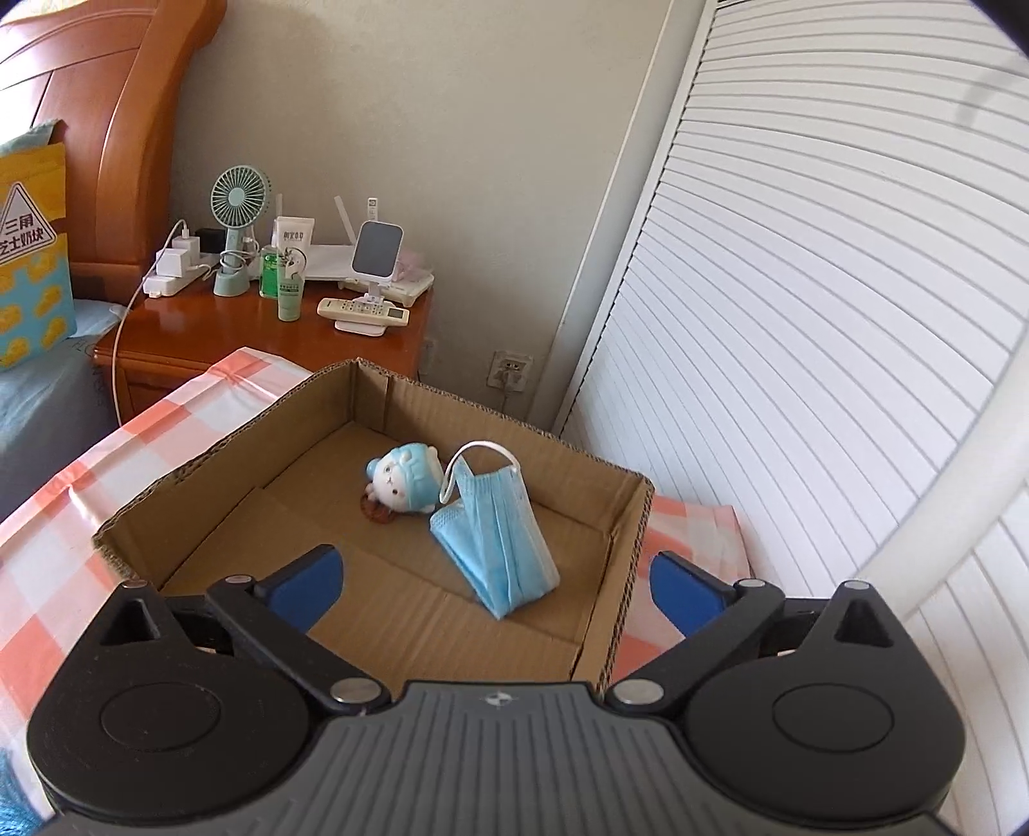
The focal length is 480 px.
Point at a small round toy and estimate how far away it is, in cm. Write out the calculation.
Pixel: (407, 484)
Edges: (367, 476), (443, 479)
Apparent span = √((443 − 367)² + (479 − 476)²) = 76 px
Physical span ≈ 5.3 cm
Distance from the camera = focal length × physical span ÷ apparent span = 480 × 5.3 ÷ 76 = 33.5 cm
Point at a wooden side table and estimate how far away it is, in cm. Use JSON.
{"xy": [258, 335], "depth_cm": 60.0}
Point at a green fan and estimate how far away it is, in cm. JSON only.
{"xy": [238, 200], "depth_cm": 59.8}
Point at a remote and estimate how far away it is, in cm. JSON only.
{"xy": [364, 312], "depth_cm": 65.8}
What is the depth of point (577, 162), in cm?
76.9
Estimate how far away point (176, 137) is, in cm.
63.7
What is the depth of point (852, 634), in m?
0.071
